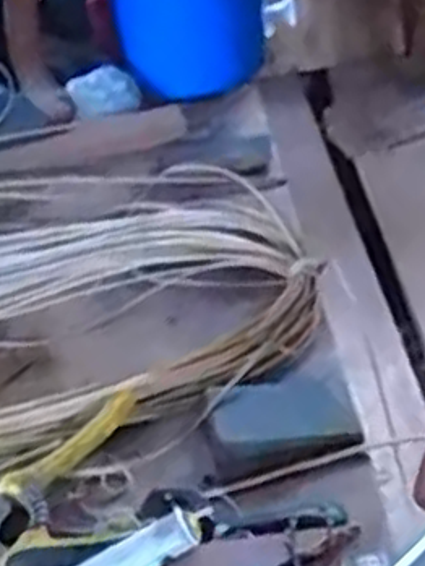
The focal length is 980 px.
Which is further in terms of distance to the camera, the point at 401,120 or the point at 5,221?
the point at 401,120

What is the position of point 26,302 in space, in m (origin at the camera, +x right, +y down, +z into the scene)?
(-0.146, 0.015, 0.764)

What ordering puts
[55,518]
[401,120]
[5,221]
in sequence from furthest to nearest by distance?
[401,120], [5,221], [55,518]

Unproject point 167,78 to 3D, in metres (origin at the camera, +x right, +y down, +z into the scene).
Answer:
(-0.042, -0.193, 0.927)

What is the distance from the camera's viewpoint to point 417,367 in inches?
63.27

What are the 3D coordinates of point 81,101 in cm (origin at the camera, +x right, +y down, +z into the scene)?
(-12.2, -17.0, 91.1)

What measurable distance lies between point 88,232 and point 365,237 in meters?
1.088

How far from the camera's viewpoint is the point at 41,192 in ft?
2.776

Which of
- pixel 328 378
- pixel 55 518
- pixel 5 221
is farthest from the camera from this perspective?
pixel 5 221

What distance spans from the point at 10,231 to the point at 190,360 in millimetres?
219

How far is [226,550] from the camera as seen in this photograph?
0.562 metres

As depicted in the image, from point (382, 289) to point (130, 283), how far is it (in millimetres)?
1027

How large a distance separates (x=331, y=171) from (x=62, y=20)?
103.3 cm

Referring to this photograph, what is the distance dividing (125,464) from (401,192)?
4.356ft

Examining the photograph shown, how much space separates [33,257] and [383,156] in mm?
1260

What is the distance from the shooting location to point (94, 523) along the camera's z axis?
1.989 feet

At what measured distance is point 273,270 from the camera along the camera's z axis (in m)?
0.762

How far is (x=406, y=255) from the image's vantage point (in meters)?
1.765

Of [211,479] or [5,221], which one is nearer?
[211,479]

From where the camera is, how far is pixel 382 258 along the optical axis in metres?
1.770

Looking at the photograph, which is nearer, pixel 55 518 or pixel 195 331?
pixel 55 518

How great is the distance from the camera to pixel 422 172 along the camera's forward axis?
6.179 ft

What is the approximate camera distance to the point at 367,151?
193.3 cm
